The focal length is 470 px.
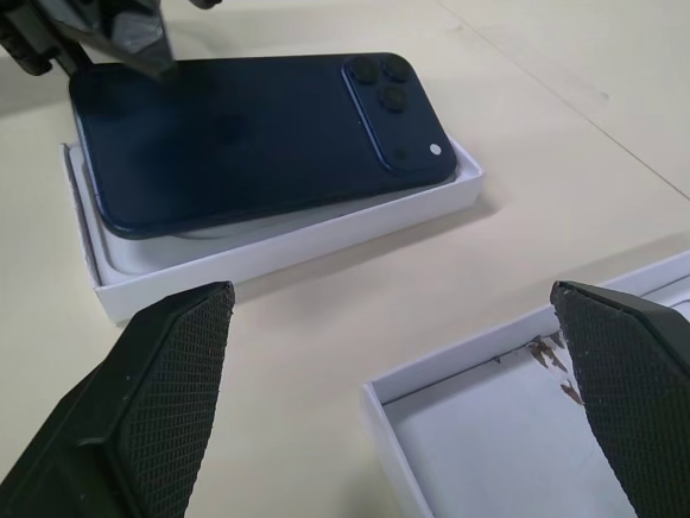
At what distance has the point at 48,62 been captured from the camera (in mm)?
186

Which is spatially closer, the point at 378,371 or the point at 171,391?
the point at 171,391

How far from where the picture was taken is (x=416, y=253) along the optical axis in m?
0.21

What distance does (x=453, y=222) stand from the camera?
0.22 meters

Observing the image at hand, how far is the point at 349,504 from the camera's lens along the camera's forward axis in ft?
0.47

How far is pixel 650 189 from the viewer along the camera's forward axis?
0.24 m

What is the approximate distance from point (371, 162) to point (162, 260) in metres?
0.10

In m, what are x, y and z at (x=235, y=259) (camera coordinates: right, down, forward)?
(-0.042, 0.000, 0.182)

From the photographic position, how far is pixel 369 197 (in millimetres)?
212

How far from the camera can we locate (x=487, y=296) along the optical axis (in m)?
0.20

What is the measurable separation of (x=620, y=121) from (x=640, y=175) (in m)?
0.05

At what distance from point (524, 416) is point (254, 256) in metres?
0.12

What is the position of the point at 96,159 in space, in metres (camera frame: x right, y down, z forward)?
(-0.095, -0.038, 0.180)

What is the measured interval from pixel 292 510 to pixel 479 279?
0.12m

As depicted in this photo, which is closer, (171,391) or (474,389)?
(171,391)

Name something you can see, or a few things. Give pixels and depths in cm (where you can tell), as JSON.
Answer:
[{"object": "dark blue phone", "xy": [241, 136]}, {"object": "white box", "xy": [287, 248], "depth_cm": 19.2}]

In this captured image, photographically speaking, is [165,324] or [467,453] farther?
[467,453]

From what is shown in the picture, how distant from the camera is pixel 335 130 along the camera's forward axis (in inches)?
8.53
